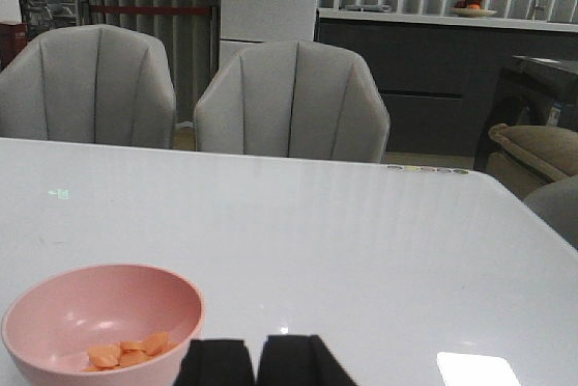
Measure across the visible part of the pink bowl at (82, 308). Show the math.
Physical size: about 12.4 cm
Opposite edges: (2, 337), (198, 337)
Size in pixels = 198 - 2 = 196 px
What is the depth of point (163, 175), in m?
0.795
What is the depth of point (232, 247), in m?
0.587
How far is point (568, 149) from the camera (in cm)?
133.1
